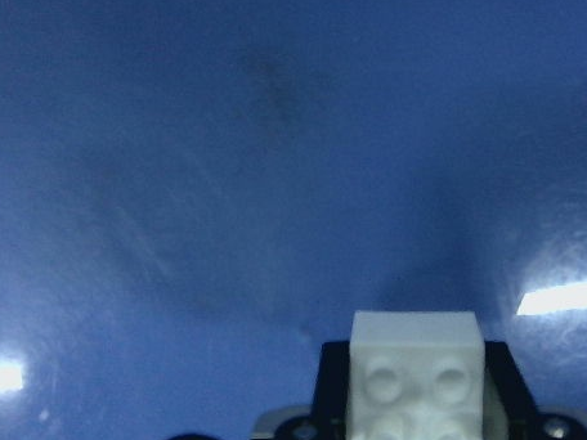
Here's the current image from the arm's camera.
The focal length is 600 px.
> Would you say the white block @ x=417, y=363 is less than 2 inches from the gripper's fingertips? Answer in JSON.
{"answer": true}
